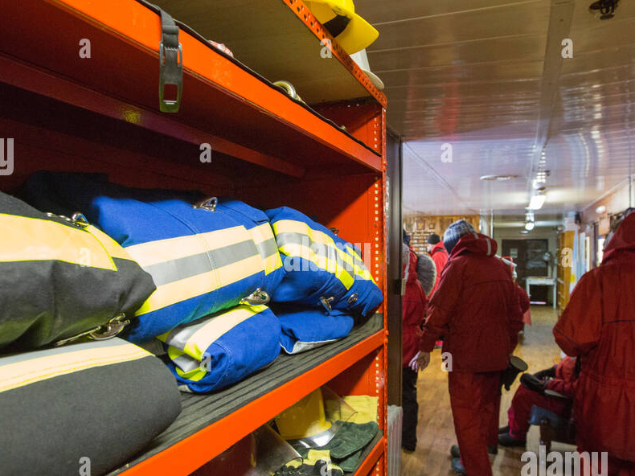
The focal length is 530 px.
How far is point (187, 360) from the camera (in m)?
0.819
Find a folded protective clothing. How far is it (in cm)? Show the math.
Position in the image: (176, 245)
Edges: (30, 178), (274, 289)
Span in the image = √((274 - 30)² + (289 - 178)²) = 268 px
True span ≈ 40.1 cm
Depth = focal length · true span / span in the image = 530 · 40.1 / 268 = 79.3 cm
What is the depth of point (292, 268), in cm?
106.4
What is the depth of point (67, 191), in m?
0.746
